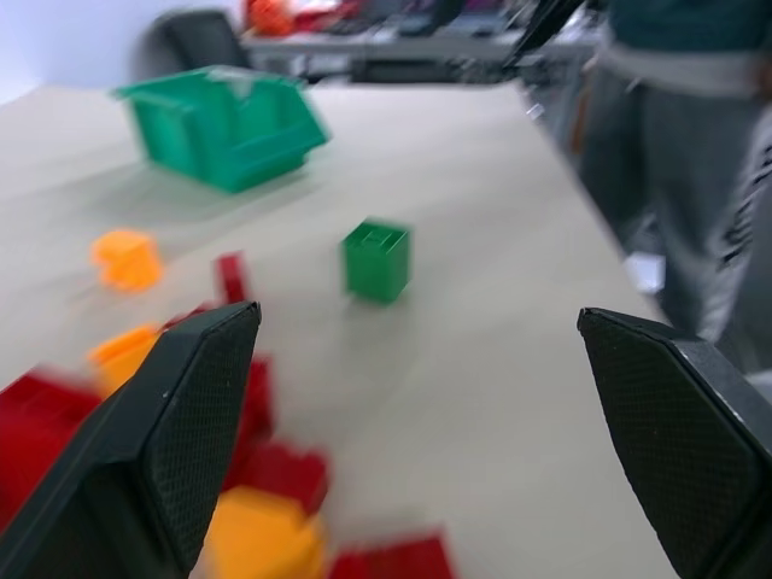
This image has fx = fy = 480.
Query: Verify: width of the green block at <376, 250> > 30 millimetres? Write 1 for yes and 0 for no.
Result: 1
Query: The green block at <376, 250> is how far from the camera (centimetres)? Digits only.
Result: 28.1
